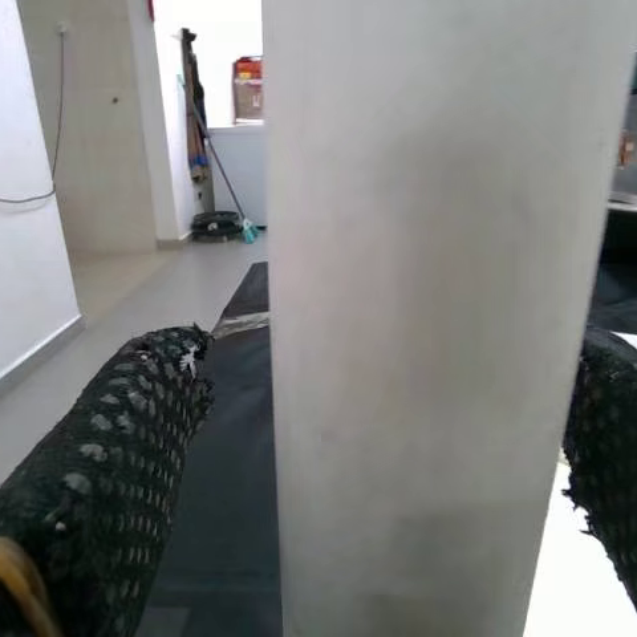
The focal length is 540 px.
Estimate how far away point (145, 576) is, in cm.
6.9
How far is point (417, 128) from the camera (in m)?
0.054
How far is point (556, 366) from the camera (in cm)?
6.4
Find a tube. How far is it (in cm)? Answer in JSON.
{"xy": [427, 319], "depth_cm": 5.8}
